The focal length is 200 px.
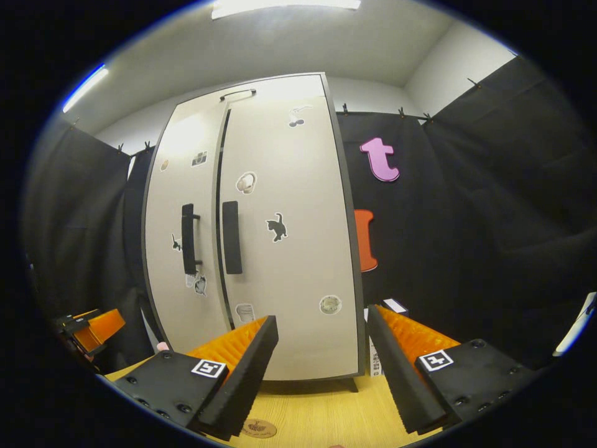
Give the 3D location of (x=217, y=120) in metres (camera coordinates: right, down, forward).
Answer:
(-0.227, -0.322, 0.444)

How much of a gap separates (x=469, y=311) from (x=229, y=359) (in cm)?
106.3

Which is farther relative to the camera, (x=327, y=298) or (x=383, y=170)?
(x=383, y=170)

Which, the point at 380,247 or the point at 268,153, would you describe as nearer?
the point at 268,153

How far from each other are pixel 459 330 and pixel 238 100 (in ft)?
4.660

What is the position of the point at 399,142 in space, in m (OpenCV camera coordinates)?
(0.519, -0.494, 0.860)

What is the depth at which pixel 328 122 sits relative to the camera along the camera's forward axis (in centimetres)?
40.6

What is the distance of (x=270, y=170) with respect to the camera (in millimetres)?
395

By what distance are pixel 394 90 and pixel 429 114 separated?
3.137 ft

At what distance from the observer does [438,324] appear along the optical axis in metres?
0.679

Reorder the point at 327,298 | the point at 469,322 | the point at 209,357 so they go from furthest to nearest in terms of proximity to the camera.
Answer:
the point at 469,322, the point at 327,298, the point at 209,357

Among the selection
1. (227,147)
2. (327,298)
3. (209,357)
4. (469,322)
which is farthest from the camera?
(469,322)

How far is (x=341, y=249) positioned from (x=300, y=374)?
342 millimetres

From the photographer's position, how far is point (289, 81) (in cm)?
45.1

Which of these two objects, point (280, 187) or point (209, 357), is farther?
point (280, 187)

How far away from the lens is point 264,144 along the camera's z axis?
410mm

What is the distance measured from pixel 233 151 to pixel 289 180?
164 millimetres

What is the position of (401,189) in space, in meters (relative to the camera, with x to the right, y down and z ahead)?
(0.471, -0.184, 0.812)

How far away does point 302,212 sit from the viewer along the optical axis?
375 millimetres

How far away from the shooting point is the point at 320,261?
0.360m

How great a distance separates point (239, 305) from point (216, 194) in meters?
0.268

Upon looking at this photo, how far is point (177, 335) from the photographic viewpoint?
0.360 meters

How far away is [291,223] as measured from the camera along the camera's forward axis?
373mm
